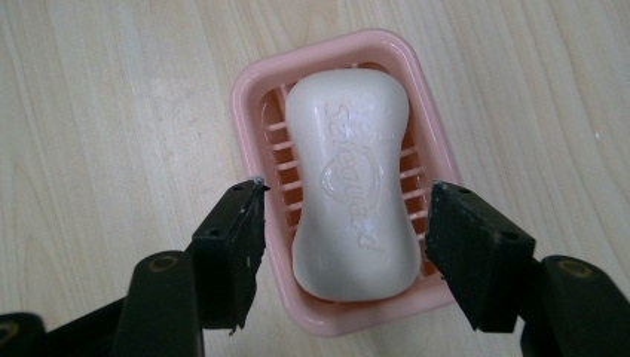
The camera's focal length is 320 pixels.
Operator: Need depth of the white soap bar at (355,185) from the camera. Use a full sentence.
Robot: The white soap bar at (355,185) lies at roughly 120 mm from the camera.
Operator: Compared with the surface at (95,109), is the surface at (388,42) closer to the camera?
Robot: Yes.
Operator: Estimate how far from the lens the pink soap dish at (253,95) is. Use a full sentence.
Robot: The range from the camera to the pink soap dish at (253,95) is 141 mm.
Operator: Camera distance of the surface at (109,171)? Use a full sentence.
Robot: The range from the camera to the surface at (109,171) is 173 mm.
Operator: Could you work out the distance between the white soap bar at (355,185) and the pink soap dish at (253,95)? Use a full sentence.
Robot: A string stretched from the white soap bar at (355,185) to the pink soap dish at (253,95) would measure 60 mm.
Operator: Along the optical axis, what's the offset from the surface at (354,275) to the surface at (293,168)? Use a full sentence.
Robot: Along the optical axis, the surface at (293,168) lies beyond the surface at (354,275) by 25 mm.
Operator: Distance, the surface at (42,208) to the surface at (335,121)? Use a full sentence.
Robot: As the crow flies, the surface at (42,208) to the surface at (335,121) is 167 mm.
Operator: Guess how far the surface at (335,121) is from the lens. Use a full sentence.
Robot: The camera sees the surface at (335,121) at a depth of 122 mm.
